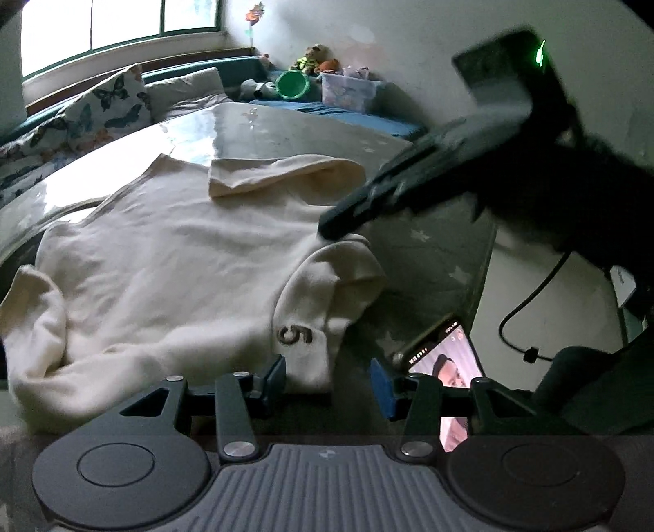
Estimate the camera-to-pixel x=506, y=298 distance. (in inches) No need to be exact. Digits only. 49
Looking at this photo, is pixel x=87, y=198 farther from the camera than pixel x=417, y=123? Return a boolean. false
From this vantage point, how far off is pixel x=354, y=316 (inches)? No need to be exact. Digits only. 8
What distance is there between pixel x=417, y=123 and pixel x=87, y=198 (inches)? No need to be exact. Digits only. 82
